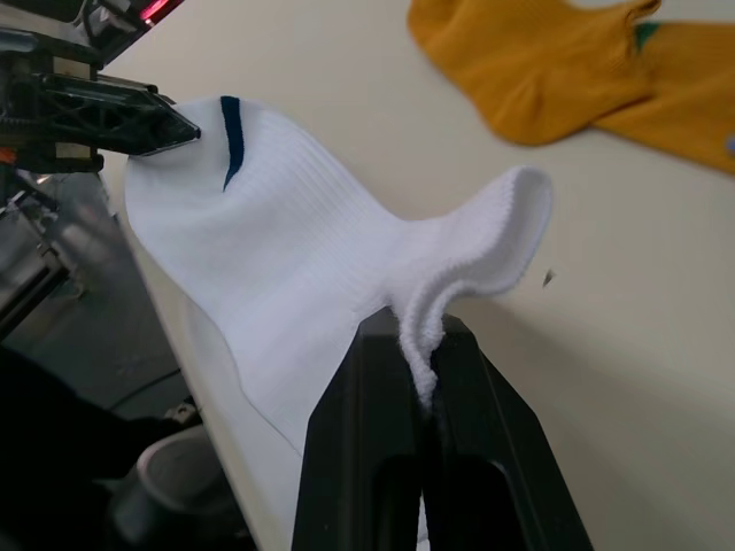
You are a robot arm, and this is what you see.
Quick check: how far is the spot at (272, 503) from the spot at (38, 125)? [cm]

18.5 cm

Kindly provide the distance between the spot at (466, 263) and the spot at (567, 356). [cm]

11.8 cm

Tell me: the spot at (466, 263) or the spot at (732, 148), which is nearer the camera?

the spot at (466, 263)

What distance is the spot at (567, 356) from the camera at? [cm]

17.3 cm

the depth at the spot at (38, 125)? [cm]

18.4 cm

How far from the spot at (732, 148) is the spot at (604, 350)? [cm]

9.8 cm

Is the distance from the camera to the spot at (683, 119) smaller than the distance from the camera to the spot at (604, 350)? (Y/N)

N

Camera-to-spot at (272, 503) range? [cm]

18.6 cm

